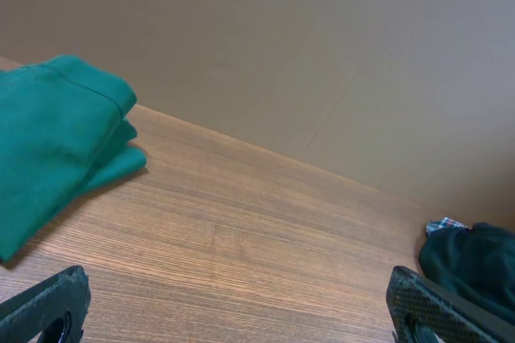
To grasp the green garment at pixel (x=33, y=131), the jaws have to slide left.
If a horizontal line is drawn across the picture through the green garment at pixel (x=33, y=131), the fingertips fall below it.
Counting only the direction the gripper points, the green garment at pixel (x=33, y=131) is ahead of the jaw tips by 0.21 m.
